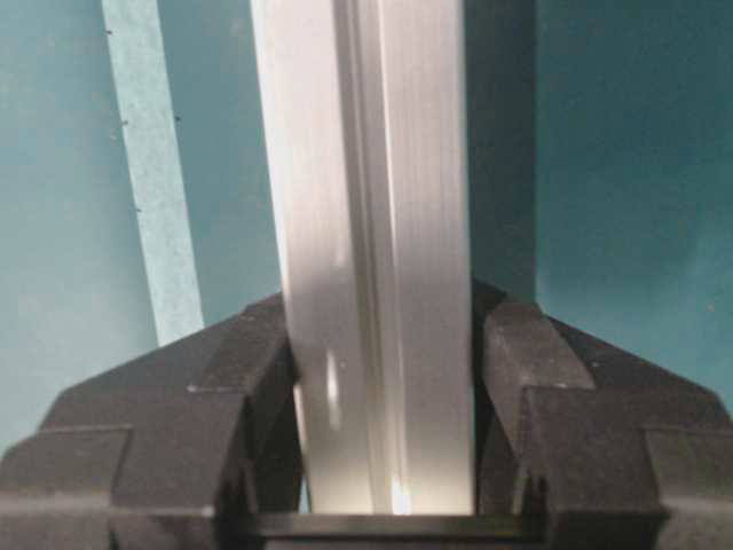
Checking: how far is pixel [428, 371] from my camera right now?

Its depth is about 0.118 m.

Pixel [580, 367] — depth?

Roughly 0.098 m from the viewpoint.

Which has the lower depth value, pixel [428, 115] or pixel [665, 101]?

Pixel [428, 115], I think.

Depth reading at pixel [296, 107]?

Somewhere near 0.107 m.

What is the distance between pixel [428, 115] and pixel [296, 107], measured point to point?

Approximately 0.019 m.

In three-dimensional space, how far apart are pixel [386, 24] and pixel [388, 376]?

Estimated: 0.054 m.

